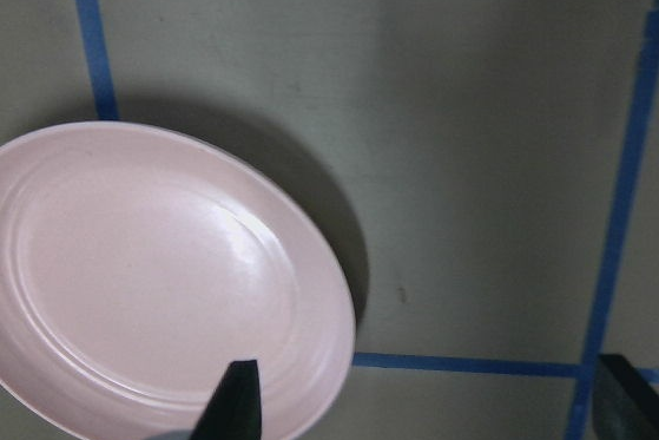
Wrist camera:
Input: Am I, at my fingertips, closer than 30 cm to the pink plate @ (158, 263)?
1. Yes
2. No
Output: 1. Yes
